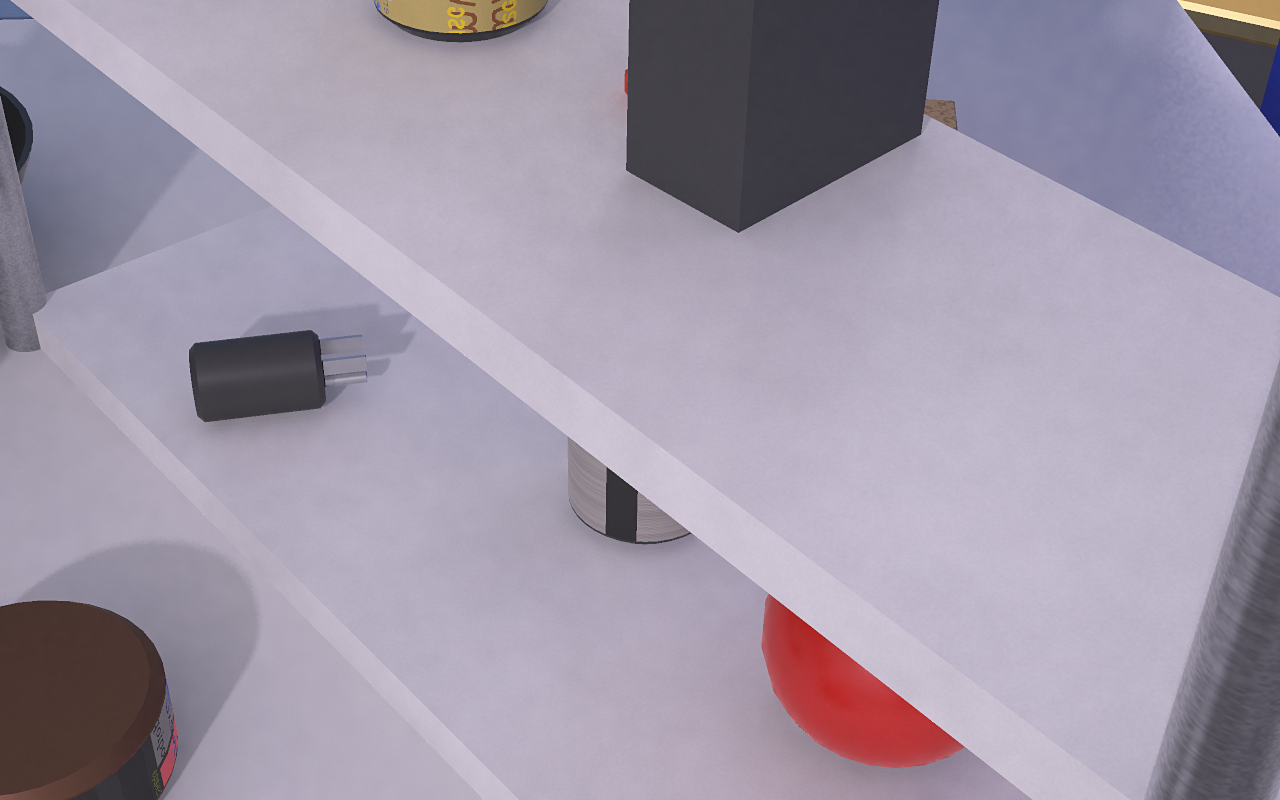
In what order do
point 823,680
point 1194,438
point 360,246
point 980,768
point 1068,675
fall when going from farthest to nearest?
point 980,768 > point 823,680 > point 360,246 > point 1194,438 > point 1068,675

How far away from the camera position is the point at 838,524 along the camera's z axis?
360 mm

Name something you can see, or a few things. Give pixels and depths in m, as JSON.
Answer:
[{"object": "charger", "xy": [270, 373], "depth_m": 0.635}]

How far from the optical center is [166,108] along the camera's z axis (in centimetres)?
51.2

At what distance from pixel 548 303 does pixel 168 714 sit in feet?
0.66

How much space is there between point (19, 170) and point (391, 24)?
0.26m

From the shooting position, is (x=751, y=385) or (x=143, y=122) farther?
(x=143, y=122)

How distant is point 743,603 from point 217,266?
28.3cm

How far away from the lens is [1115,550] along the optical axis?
356 millimetres

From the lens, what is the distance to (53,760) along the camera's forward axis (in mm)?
502

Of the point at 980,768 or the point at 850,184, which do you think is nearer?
the point at 850,184

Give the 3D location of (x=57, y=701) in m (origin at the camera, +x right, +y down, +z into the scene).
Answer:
(-0.171, 0.089, 0.519)

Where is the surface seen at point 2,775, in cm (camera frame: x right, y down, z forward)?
(-17.9, 10.6, 49.7)

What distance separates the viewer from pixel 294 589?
593mm

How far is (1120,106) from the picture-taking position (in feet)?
2.91

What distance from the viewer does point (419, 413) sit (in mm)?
656

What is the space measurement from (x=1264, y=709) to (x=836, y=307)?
0.581ft

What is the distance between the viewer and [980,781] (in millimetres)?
525
